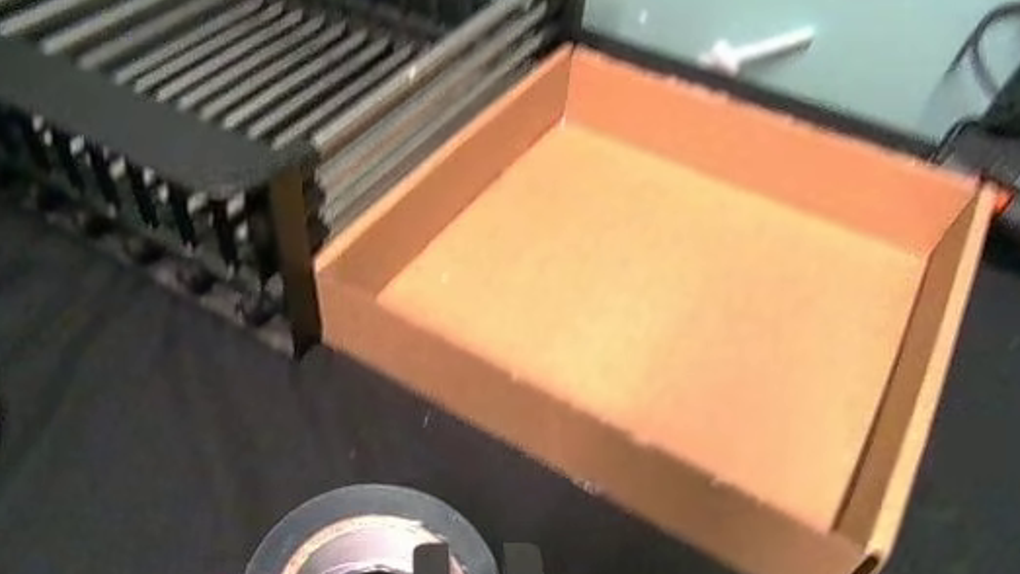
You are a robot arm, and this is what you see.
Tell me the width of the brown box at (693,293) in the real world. ~20.3 centimeters
